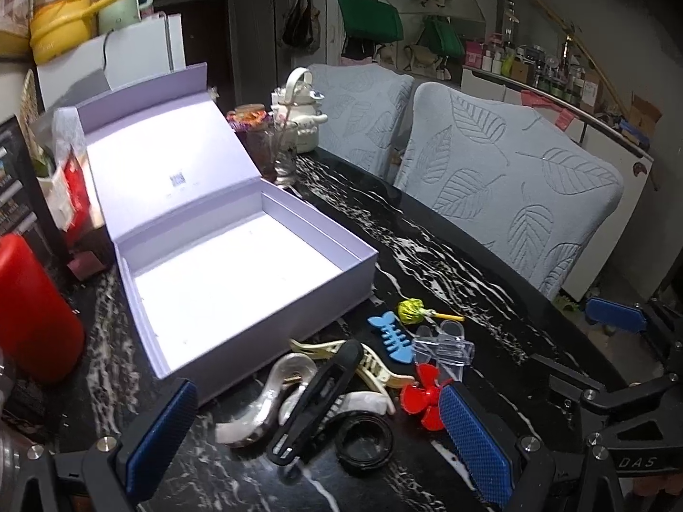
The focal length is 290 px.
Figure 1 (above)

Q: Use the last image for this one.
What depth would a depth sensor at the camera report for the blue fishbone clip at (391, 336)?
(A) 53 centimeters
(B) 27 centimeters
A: (B) 27 centimeters
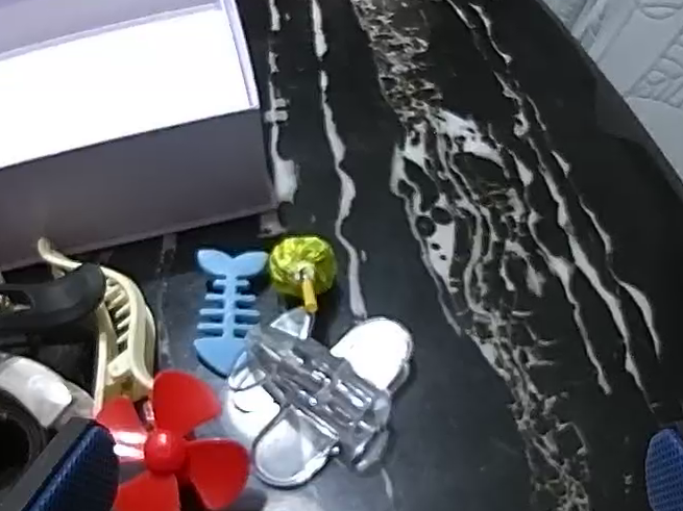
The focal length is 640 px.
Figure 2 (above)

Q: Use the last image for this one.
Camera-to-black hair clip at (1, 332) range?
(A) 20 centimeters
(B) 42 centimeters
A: (A) 20 centimeters
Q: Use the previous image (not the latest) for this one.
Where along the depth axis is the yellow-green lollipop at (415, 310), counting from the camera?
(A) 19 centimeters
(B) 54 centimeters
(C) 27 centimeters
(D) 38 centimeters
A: (C) 27 centimeters
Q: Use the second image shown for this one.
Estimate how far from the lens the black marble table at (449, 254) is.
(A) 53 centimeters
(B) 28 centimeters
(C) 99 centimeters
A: (B) 28 centimeters
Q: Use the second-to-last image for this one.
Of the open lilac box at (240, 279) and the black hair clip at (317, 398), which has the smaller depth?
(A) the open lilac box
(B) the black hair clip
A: (B) the black hair clip
